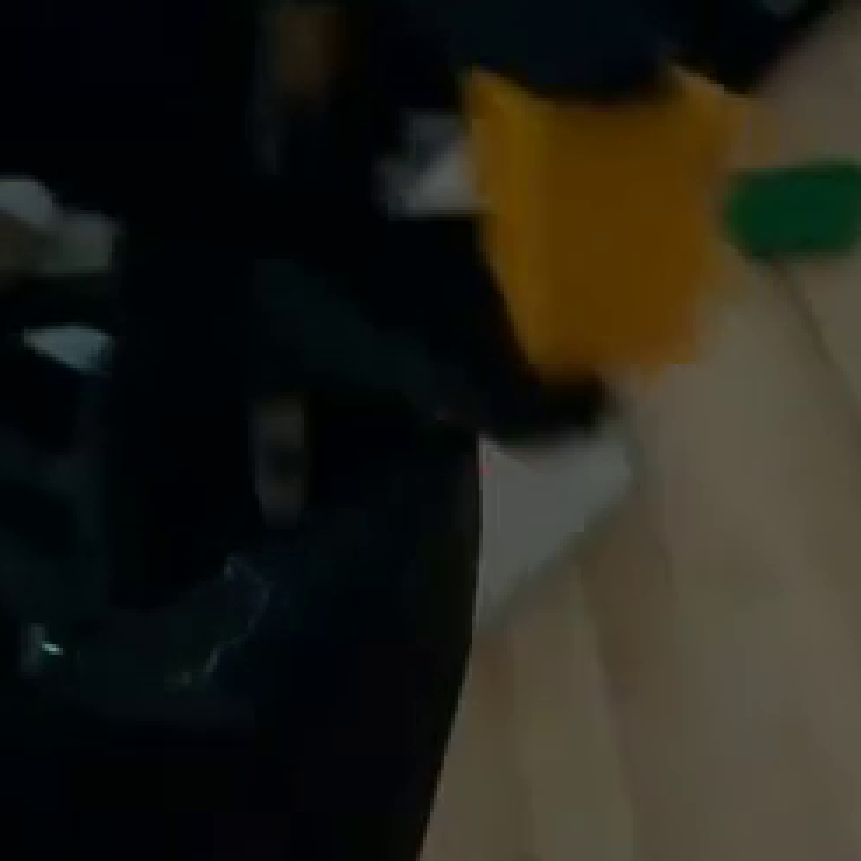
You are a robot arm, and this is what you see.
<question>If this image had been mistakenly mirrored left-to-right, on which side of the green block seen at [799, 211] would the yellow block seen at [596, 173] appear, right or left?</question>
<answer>Right</answer>
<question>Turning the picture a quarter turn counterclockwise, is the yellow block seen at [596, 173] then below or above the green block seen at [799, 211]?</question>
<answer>Below</answer>
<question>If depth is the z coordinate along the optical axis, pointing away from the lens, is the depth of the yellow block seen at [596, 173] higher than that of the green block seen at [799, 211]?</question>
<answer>No</answer>
